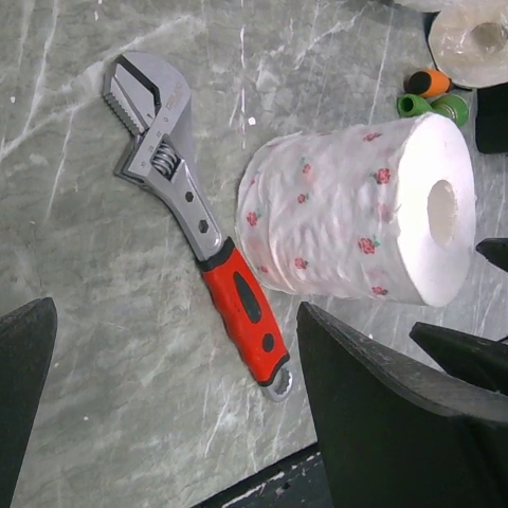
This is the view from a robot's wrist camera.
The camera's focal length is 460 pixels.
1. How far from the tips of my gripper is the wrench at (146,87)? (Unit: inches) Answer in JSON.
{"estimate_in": 5.7}
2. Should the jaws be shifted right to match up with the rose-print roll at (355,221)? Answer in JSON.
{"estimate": true}
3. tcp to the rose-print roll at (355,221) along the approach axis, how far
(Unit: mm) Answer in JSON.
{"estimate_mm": 87}
